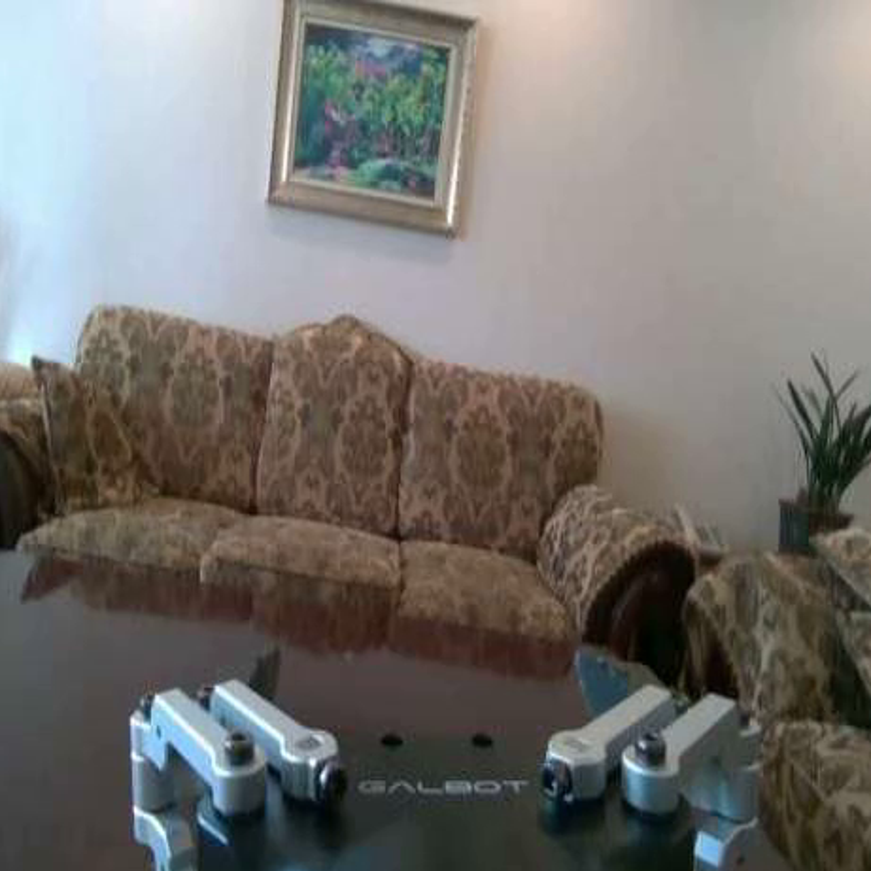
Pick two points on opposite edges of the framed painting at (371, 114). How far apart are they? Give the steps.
Real size ≈ 80.0 cm
Edges: (276, 107), (468, 122)
Apparent size = √((468 − 276)² + (122 − 107)²) = 193 px
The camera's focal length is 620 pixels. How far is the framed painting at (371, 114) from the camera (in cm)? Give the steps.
Distance from the camera = focal length × real size ÷ apparent size = 620 × 80.0 ÷ 193 = 257.0 cm
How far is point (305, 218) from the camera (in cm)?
261.6
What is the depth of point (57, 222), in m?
2.63
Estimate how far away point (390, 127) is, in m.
2.56
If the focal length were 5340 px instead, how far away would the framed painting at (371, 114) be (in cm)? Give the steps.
Distance from the camera = focal length × real size ÷ apparent size = 5340 × 80.0 ÷ 193 = 2213.5 cm
